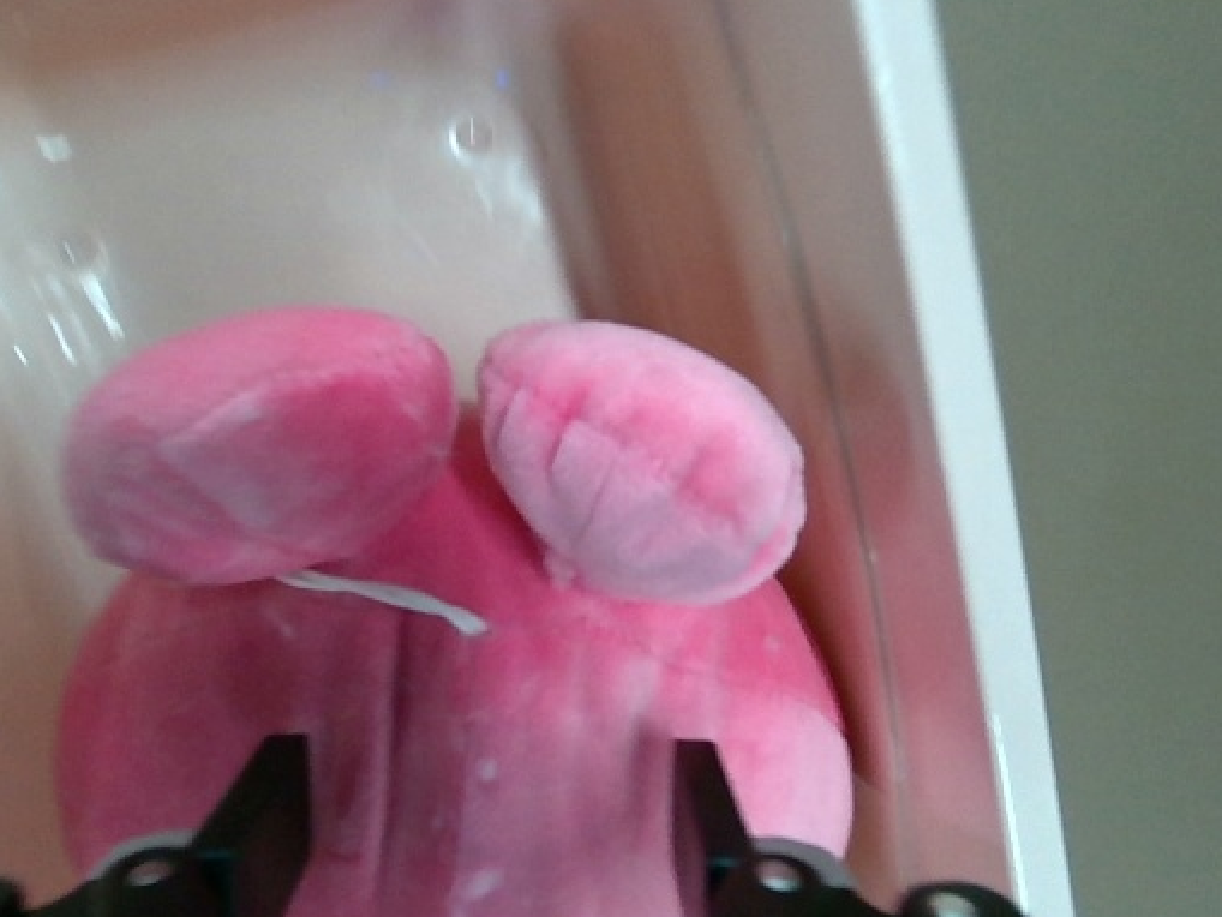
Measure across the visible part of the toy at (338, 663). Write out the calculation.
Real size ≈ 14.3 cm
Endpoints: (78, 663), (819, 663)
Apparent size = 819 − 78 = 741 px
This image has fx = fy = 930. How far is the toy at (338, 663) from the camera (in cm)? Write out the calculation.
Depth = focal length × real size ÷ apparent size = 930 × 14.3 ÷ 741 = 17.9 cm
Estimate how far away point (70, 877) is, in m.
0.258
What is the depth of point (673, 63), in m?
0.232
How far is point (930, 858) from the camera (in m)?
0.217
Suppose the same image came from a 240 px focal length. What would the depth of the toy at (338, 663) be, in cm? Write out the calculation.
Depth = focal length × real size ÷ apparent size = 240 × 14.3 ÷ 741 = 4.6 cm
